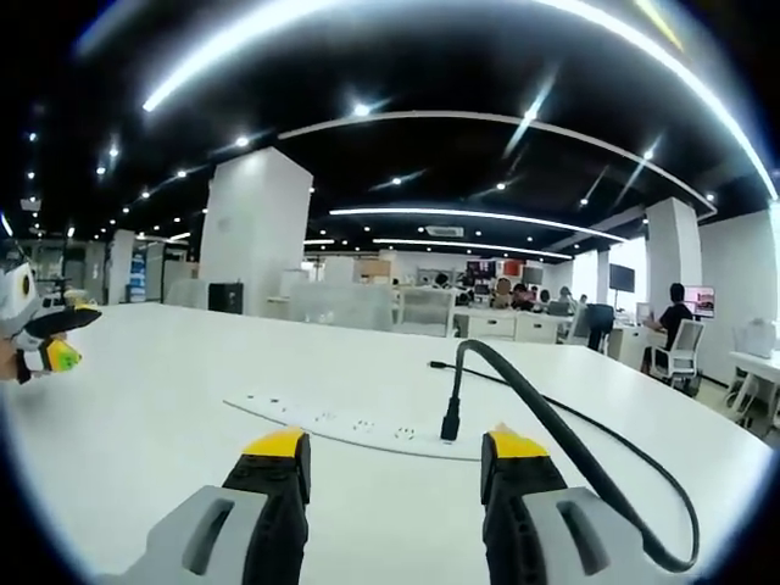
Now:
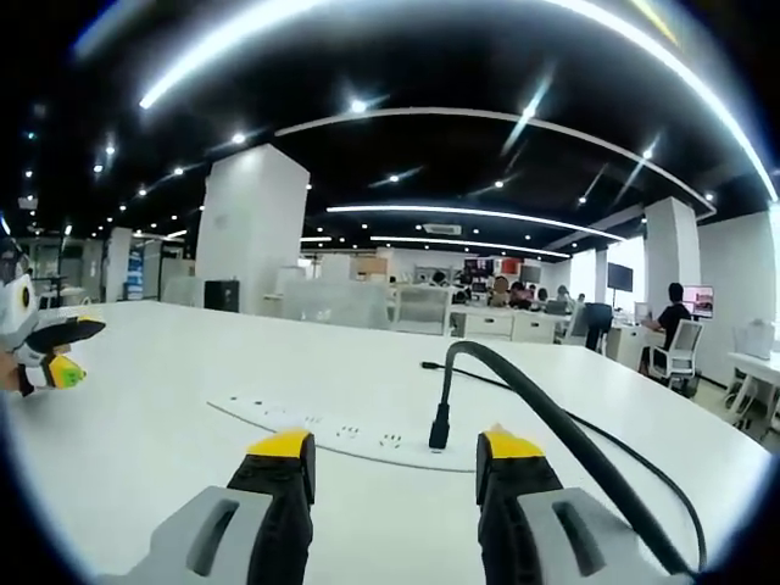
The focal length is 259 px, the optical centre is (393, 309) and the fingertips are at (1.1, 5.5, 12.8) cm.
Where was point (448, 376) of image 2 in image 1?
[459, 371]
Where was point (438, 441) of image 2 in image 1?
[449, 433]
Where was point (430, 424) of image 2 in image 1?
[442, 418]
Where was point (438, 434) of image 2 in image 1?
[449, 427]
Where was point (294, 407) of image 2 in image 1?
[309, 404]
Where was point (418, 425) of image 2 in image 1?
[429, 420]
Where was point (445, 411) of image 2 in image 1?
[456, 404]
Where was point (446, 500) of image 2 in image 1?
[455, 490]
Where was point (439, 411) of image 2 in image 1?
[450, 405]
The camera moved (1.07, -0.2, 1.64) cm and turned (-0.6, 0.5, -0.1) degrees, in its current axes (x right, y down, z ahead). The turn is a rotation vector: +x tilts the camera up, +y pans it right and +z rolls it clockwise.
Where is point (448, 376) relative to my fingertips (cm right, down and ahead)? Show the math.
Same point in image 1: (459, 371)
Lens distortion: small
Corrected for the turn = (459, 371) rotated by (0.6, -0.5, 0.1) degrees = (456, 368)
Shift in x = 456 − 448 = 8 px, too small to triangulate
Depth by eye ≈ 19.5 cm
Right of the camera ≈ 4.3 cm
Down from the camera ≈ 5.3 cm
From the fingertips = (right, down, depth) − fingertips = (4.3, 5.3, 19.5) − (1.1, 5.5, 12.8) = (3.2, -0.2, 6.7) cm
Is that point where the fingertips would close? no
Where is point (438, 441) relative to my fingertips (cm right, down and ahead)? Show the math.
Same point in image 1: (449, 433)
Lens distortion: too large to triangulate
Depth by eye ≈ 20.5 cm
Right of the camera ≈ 4.0 cm
Down from the camera ≈ 11.7 cm
From the fingertips = (right, down, depth) − fingertips = (4.0, 11.7, 20.5) − (1.1, 5.5, 12.8) = (2.9, 6.2, 7.7) cm
Is that point where the fingertips would close? no
